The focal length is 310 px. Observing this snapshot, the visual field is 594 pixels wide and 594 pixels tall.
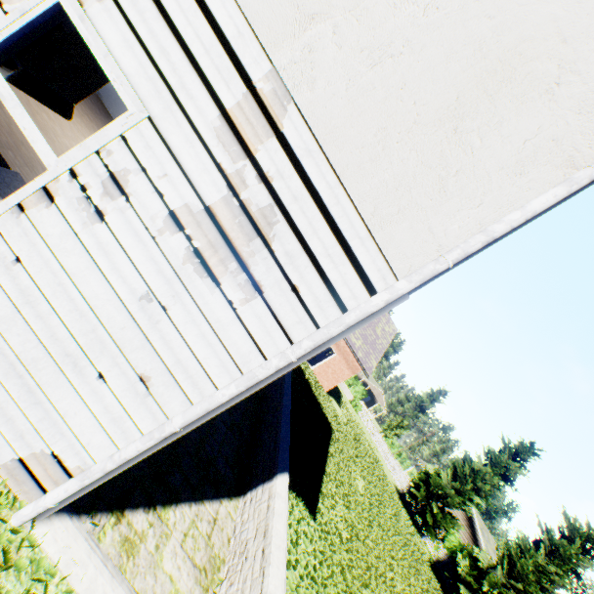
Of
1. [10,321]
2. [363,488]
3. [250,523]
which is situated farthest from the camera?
[363,488]

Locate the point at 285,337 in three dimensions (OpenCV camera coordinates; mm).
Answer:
(-86, 311, 2396)

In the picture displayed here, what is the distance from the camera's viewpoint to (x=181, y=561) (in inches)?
141

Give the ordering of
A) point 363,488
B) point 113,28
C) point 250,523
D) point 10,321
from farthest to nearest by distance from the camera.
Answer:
point 363,488
point 250,523
point 10,321
point 113,28

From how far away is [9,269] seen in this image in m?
2.33

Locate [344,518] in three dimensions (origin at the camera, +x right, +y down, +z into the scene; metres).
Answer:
(1.55, 7.21, 10.16)

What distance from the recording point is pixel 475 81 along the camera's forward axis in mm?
2220

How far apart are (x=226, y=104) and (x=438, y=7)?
160 centimetres

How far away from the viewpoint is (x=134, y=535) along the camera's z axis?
3.23 m

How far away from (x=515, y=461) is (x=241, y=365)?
33.1m

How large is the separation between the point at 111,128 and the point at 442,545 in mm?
33724

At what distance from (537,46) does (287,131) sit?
72.4 inches

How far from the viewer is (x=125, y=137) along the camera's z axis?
2.24 metres

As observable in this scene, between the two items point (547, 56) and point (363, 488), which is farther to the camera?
point (363, 488)

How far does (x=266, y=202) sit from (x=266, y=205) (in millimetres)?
21

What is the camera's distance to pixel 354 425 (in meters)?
26.7

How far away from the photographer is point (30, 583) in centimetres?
230

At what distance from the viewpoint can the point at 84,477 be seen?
236 cm

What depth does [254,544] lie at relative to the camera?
4193 millimetres

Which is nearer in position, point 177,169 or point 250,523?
point 177,169

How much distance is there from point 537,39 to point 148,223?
305cm

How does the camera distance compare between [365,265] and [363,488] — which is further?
[363,488]

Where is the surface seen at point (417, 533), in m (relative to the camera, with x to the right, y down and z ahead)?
(9.75, 19.13, 25.16)
